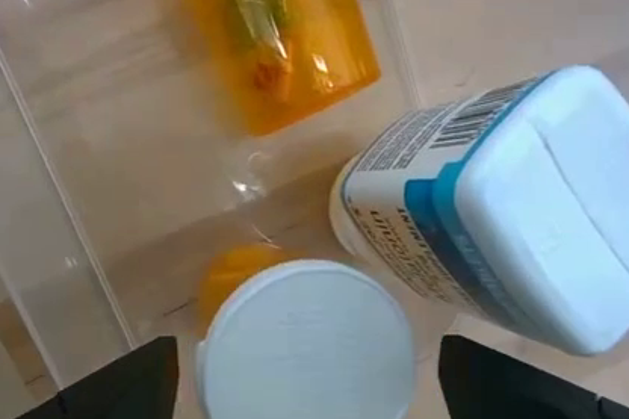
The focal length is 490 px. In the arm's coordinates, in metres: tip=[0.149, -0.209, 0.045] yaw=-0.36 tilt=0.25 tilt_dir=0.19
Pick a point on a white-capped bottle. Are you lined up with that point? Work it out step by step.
White-capped bottle: at (306, 362)
Where the gripper would land: (312, 353)
Error right in the picture ≈ -0.003 m
Error up in the picture ≈ 0.000 m
Picture right, in the arm's axes = (cos(yaw), sin(yaw)) = (cos(-0.36), sin(-0.36)) = (0.936, -0.352)
Picture up, in the arm's axes = (-sin(yaw), cos(yaw)) = (0.352, 0.936)
Move = error right · picture right + error up · picture up = -0.003 · (0.936, -0.352) + 0.000 · (0.352, 0.936) = (-0.003, 0.001) m
New position = tip + move = (0.149, -0.209) + (-0.003, 0.001) = (0.146, -0.208) m
Distance to move = √((-0.003)² + 0.001²) = 0.003 m
Lined up (within 0.02 m)? 0.003 < 0.02, so yes
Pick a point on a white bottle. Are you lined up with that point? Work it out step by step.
White bottle: at (528, 203)
Where the gripper would land: (312, 353)
Error right in the picture ≈ 0.032 m
Error up in the picture ≈ 0.034 m
Picture right, in the arm's axes = (cos(yaw), sin(yaw)) = (cos(-0.36), sin(-0.36)) = (0.936, -0.352)
Picture up, in the arm's axes = (-sin(yaw), cos(yaw)) = (0.352, 0.936)
Move = error right · picture right + error up · picture up = 0.032 · (0.936, -0.352) + 0.034 · (0.352, 0.936) = (0.042, 0.021) m
New position = tip + move = (0.149, -0.209) + (0.042, 0.021) = (0.191, -0.188) m
Distance to move = √(0.042² + 0.021²) = 0.047 m
Lined up (within 0.02 m)? 0.047 ≥ 0.02, so no
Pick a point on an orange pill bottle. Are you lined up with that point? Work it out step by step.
Orange pill bottle: at (286, 46)
Where the gripper would land: (312, 353)
Error right in the picture ≈ 0.002 m
Error up in the picture ≈ 0.071 m
Picture right, in the arm's axes = (cos(yaw), sin(yaw)) = (cos(-0.36), sin(-0.36)) = (0.936, -0.352)
Picture up, in the arm's axes = (-sin(yaw), cos(yaw)) = (0.352, 0.936)
Move = error right · picture right + error up · picture up = 0.002 · (0.936, -0.352) + 0.071 · (0.352, 0.936) = (0.027, 0.066) m
New position = tip + move = (0.149, -0.209) + (0.027, 0.066) = (0.176, -0.143) m
Distance to move = √(0.027² + 0.066²) = 0.071 m
Lined up (within 0.02 m)? 0.071 ≥ 0.02, so no
